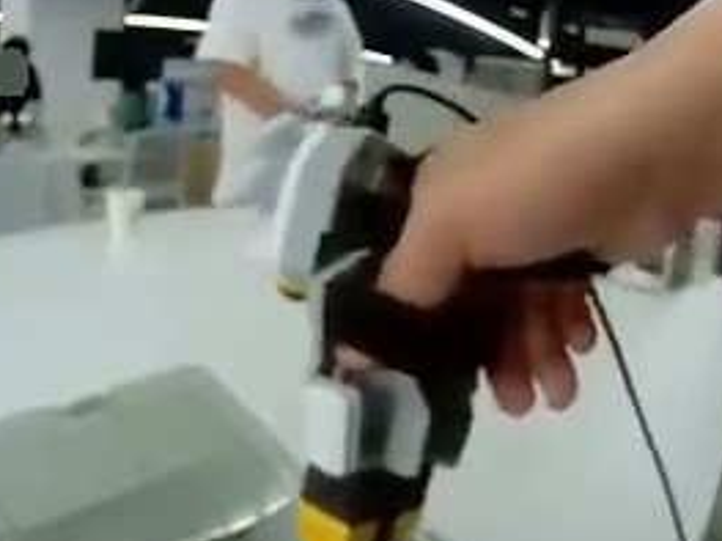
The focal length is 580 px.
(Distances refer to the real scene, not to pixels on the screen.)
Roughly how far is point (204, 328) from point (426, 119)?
3.113 feet

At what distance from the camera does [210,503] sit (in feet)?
0.899

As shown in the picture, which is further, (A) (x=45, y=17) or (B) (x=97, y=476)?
(A) (x=45, y=17)

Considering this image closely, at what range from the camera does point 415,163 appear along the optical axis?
0.756 ft

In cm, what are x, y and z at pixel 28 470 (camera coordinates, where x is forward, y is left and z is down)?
(24.7, 16.7, 9.7)

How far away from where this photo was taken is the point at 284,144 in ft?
0.771

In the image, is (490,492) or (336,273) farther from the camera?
(490,492)

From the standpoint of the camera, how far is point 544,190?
16.6 centimetres

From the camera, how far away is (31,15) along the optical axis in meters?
3.896

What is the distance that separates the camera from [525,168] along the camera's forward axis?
167mm

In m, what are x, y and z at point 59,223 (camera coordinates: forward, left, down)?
(1.137, 0.637, -0.122)

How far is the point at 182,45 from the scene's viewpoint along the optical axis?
4988 mm

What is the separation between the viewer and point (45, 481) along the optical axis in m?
0.247

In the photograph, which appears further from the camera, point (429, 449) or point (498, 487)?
point (498, 487)

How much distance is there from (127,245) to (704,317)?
111.1 centimetres

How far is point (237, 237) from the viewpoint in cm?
108.5

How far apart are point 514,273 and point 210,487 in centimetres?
19.0

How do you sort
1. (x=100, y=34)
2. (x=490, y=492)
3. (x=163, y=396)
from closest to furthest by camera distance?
1. (x=163, y=396)
2. (x=490, y=492)
3. (x=100, y=34)

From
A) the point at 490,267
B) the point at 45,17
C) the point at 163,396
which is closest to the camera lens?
the point at 490,267

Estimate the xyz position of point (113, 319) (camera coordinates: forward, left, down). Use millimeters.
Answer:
(619, 278, 50)

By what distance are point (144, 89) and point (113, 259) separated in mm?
3098

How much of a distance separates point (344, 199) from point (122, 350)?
16.17 inches

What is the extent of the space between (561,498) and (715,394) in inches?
15.73
